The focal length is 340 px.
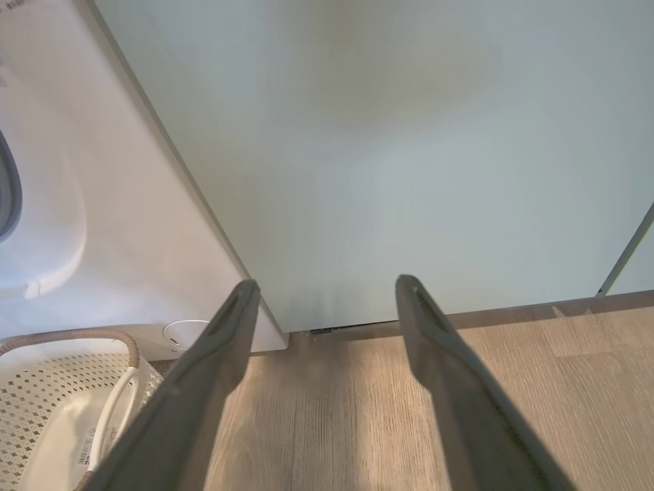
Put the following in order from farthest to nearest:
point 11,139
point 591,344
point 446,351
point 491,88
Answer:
point 591,344, point 11,139, point 491,88, point 446,351

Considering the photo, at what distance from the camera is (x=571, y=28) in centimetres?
20.1

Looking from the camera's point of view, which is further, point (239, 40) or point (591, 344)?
point (591, 344)

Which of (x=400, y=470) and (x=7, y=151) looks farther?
(x=400, y=470)

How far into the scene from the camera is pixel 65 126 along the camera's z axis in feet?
0.797

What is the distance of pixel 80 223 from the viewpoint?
1.066 ft

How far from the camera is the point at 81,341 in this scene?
47.6cm

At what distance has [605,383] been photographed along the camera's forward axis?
1.396 ft

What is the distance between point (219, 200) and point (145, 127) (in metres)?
0.080

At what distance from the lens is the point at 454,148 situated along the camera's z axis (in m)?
0.263

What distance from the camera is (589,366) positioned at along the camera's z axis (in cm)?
44.4

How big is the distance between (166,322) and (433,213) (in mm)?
373

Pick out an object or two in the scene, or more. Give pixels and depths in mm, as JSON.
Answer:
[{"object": "basket", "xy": [29, 403], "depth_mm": 519}, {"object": "washing machine", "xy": [98, 226], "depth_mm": 318}]

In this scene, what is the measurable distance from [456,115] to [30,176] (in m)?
0.374

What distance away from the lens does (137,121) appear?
241 mm

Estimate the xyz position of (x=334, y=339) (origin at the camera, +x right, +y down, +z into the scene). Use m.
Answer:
(0.013, 0.153, 0.543)

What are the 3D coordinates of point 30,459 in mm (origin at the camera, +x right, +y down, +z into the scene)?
(-464, 335, 494)

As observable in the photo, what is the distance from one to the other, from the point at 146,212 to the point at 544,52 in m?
0.337
